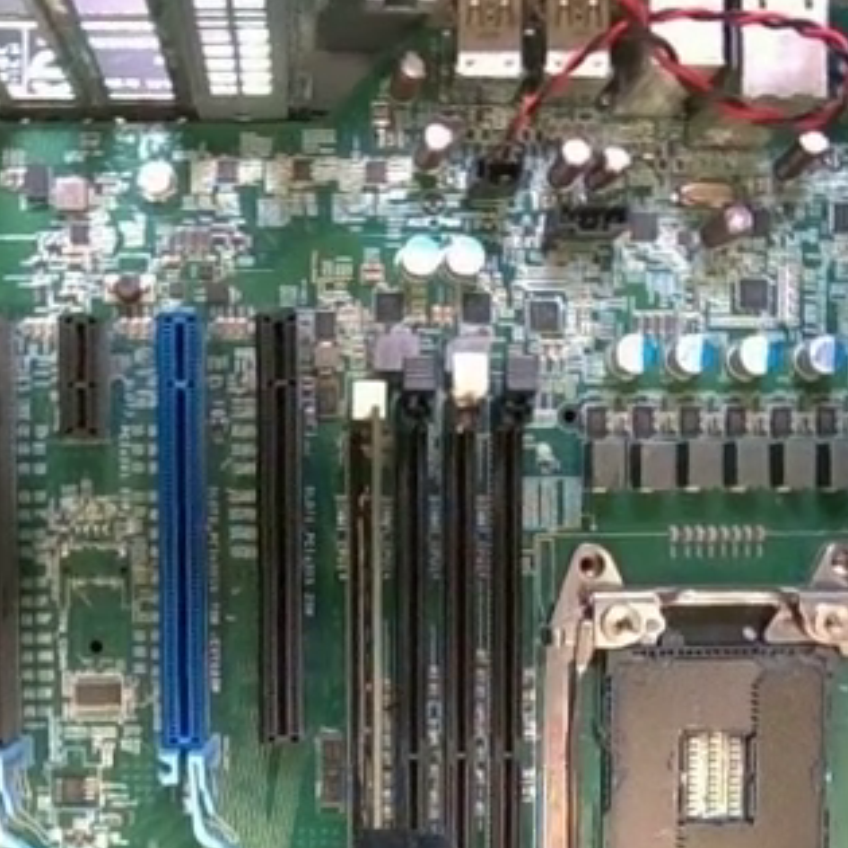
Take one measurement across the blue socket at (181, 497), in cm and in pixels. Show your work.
Actual span ≈ 9.2 cm
Edge pixels: (179, 308), (185, 757)
Span in the image = sqrt((185 - 179)^2 + (757 - 308)^2) = 449 px
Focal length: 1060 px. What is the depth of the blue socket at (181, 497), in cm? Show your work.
Depth = focal length * actual span / span in the image = 1060 * 9.2 / 449 = 21.7 cm
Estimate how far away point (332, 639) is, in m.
0.228
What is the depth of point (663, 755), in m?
0.229
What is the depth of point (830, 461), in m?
0.223
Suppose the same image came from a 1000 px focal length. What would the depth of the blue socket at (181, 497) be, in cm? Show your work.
Depth = focal length * actual span / span in the image = 1000 * 9.2 / 449 = 20.5 cm
